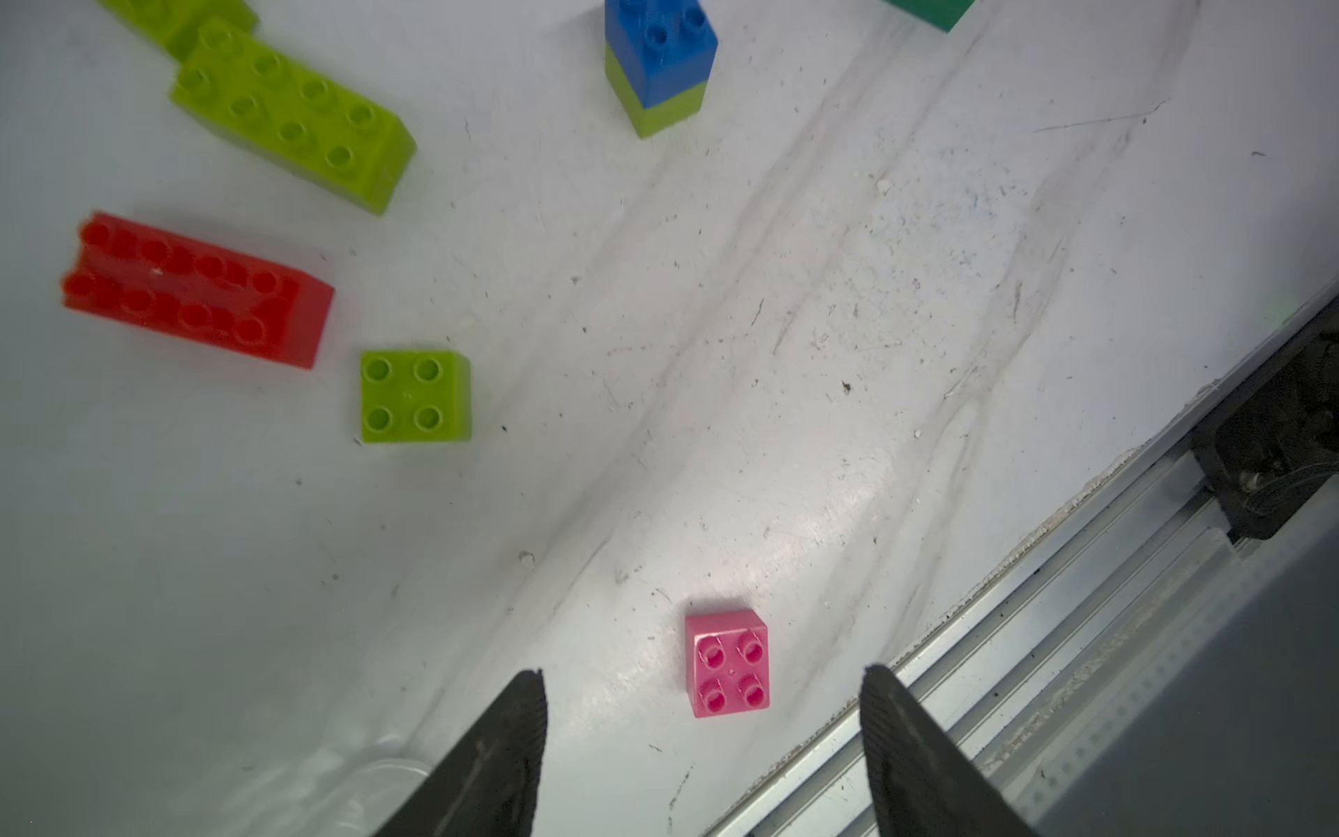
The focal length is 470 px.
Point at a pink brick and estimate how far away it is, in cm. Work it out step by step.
Pixel: (727, 655)
Edges: (686, 667), (768, 659)
Span in pixels = √((768 - 686)² + (667 - 659)²) = 82 px
Actual span ≈ 3.4 cm
Distance = focal length · actual span / span in pixels = 470 · 3.4 / 82 = 19.5 cm
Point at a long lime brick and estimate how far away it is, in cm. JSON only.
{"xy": [671, 111], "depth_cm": 19.9}
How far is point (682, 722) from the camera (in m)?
0.20
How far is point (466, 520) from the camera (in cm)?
18.8
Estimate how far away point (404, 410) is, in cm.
16.8
